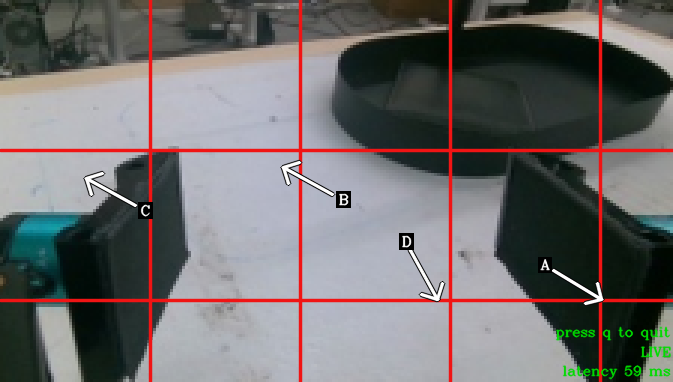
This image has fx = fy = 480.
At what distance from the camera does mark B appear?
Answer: 28.0 cm
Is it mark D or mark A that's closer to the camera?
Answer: mark A
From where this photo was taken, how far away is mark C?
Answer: 24.9 cm
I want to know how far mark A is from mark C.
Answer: 24.7 cm
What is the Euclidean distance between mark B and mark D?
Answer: 11.6 cm
